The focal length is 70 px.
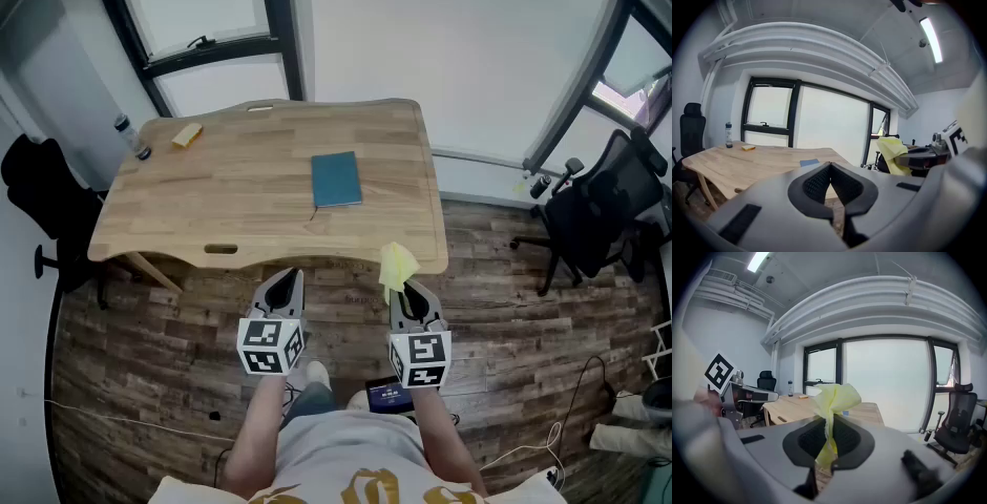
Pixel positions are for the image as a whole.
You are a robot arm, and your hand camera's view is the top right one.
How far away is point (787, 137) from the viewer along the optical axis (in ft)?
3.73

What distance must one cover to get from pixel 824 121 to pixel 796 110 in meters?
0.52

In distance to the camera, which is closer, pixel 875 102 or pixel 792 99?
pixel 792 99

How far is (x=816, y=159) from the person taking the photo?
0.62 meters

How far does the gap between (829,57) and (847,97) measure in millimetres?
857

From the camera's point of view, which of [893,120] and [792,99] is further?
[893,120]

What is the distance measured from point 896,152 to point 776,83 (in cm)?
160.0

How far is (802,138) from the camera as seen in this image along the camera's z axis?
4.175 feet

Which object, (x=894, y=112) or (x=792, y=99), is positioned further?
(x=894, y=112)

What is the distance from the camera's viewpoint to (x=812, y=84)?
3.991ft

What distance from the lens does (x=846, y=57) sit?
0.80 metres

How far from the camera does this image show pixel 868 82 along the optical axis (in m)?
1.24

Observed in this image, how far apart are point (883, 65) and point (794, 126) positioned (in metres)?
1.63

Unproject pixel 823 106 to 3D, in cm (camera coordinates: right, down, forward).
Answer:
(-10.6, -36.1, 135.7)

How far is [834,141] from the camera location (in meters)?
1.45

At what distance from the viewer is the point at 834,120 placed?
4.710 ft

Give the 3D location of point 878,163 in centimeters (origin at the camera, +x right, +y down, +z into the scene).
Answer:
(93.2, 71.5, 114.7)

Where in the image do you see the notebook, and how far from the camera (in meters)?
(809,162), 0.548 meters
